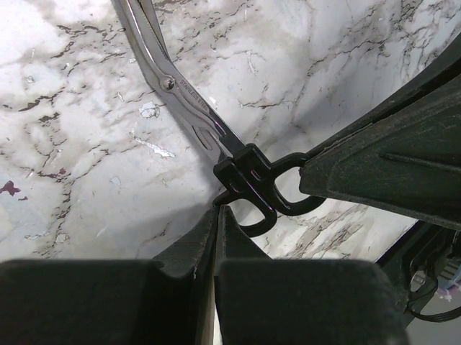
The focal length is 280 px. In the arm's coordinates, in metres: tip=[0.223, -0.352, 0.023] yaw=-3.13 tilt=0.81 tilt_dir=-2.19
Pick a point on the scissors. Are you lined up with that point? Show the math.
Scissors: at (243, 170)
Spot straight below the gripper: (212, 206)
Error right in the image ≈ 0.005 m
Error up in the image ≈ 0.025 m
Image right, in the arm's axes = (cos(yaw), sin(yaw)) = (cos(-3.13), sin(-3.13)) = (-1.000, -0.012)
Image up, in the arm's axes = (-sin(yaw), cos(yaw)) = (0.012, -1.000)
Move = error right × image right + error up × image up = 0.005 × (-1.000, -0.012) + 0.025 × (0.012, -1.000) = (-0.005, -0.025) m
New position = tip + move = (0.223, -0.352) + (-0.005, -0.025) = (0.218, -0.377) m
Length of the move = √((-0.005)² + (-0.025)²) = 0.025 m
Lined up (within 0.02 m)? 0.025 ≥ 0.02, so no
